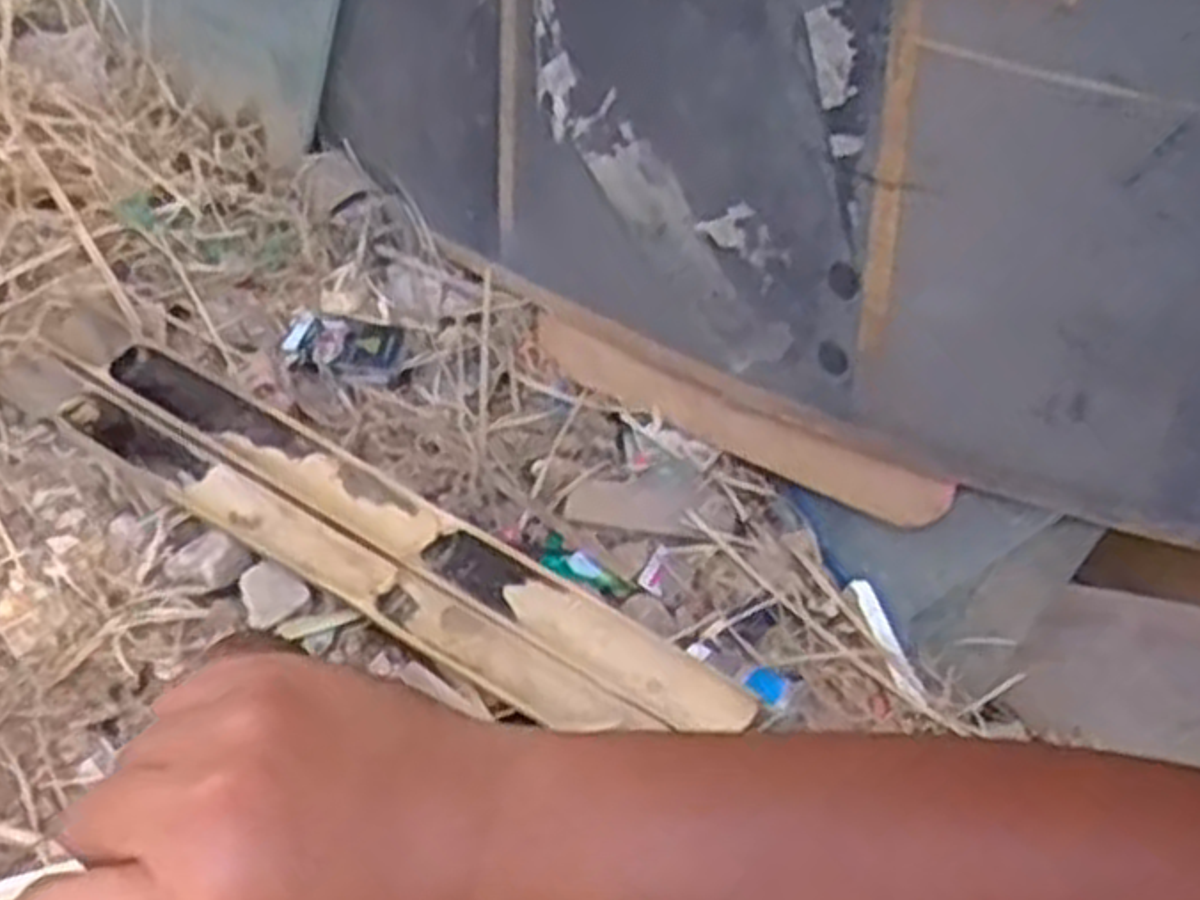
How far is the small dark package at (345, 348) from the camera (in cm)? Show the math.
Edge pixels: (281, 342), (410, 366)
Physical size ≈ 11.8 cm
Size in the image = √((410 - 281)² + (366 - 342)²) = 131 px
Focal length ≈ 1290 px
Distance from the camera = focal length · physical size / size in the image = 1290 · 11.8 / 131 = 116.2 cm
